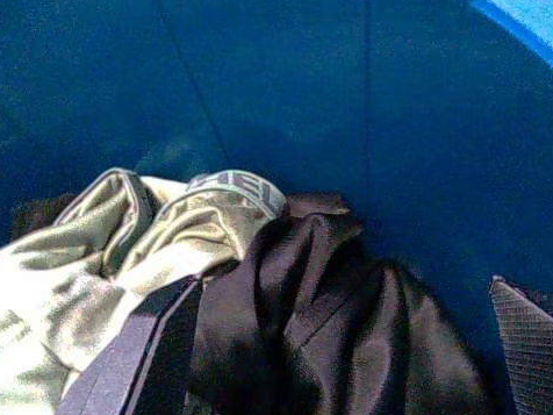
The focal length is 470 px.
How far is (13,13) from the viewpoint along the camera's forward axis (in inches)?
8.46

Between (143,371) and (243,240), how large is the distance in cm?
15.1

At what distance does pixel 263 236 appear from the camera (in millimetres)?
209

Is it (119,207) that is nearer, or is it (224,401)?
(224,401)

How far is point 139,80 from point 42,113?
0.054 meters

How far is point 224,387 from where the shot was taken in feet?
0.565

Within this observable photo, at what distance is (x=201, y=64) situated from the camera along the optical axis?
0.758 feet

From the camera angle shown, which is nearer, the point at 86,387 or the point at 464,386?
the point at 86,387

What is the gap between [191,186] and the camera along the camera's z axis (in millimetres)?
254

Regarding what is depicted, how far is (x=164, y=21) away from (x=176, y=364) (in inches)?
6.79

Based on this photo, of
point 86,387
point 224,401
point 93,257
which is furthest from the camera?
point 93,257

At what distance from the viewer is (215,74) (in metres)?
0.233

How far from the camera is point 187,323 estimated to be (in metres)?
0.100

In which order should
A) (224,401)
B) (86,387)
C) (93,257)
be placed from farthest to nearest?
(93,257), (224,401), (86,387)

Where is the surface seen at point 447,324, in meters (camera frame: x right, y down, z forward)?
(0.071, 0.049, 0.190)

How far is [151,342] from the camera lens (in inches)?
3.26

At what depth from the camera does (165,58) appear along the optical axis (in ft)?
0.760

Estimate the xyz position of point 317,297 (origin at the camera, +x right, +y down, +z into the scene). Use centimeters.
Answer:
(1.7, 3.6, 19.0)

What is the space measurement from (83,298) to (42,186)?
0.363 ft

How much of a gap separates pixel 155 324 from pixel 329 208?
0.581 feet

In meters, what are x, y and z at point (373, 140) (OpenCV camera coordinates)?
(0.045, -0.031, 0.218)

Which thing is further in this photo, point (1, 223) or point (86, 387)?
point (1, 223)

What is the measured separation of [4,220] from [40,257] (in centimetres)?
7.6
